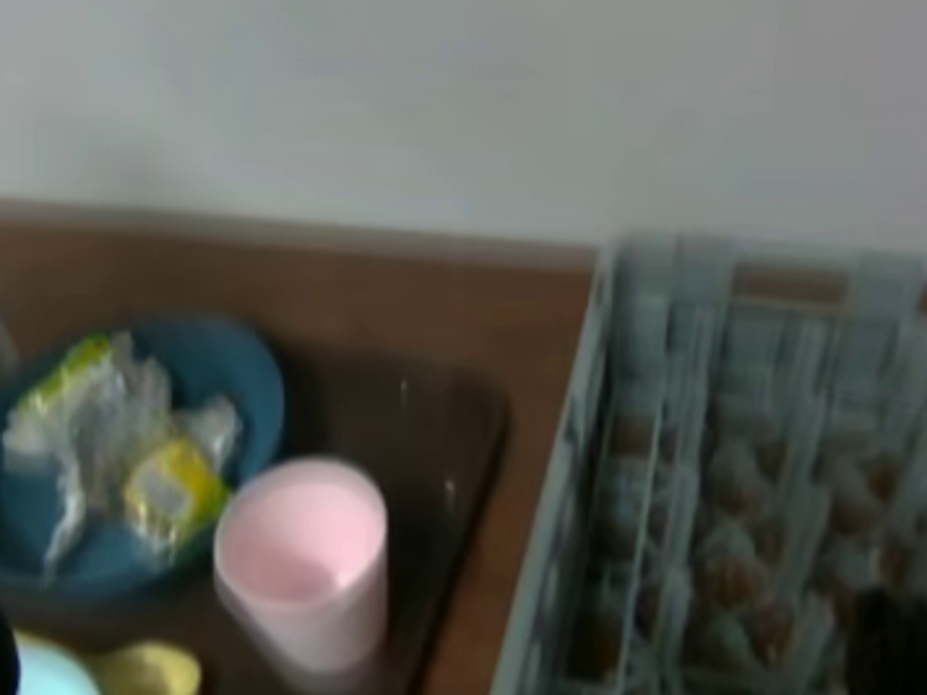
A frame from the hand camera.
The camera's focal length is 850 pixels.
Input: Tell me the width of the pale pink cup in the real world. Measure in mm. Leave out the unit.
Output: 74
